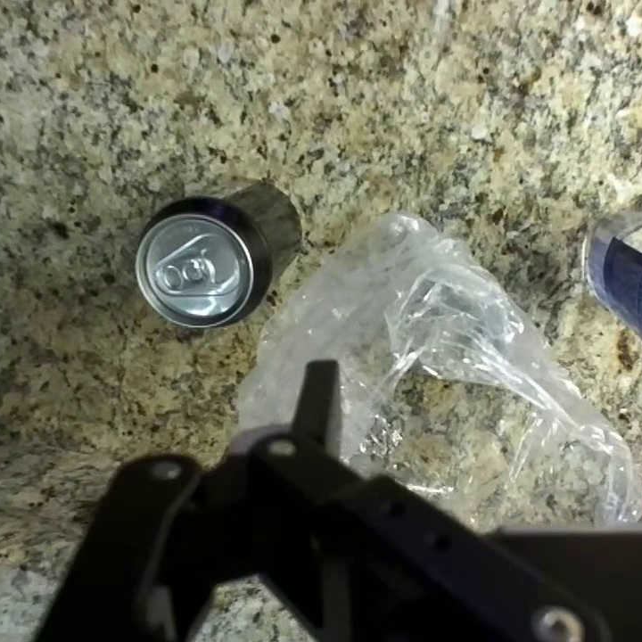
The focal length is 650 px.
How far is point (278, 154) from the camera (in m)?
0.40
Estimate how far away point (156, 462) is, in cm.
10.7
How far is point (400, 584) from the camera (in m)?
0.08
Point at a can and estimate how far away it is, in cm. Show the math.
Location: (218, 243)
Opposite edges: (206, 196), (234, 322)
Apparent size = sqrt((234 - 206)^2 + (322 - 196)^2) = 129 px
Real size ≈ 6.0 cm
Depth = focal length * real size / apparent size = 650 * 6.0 / 129 = 30.2 cm
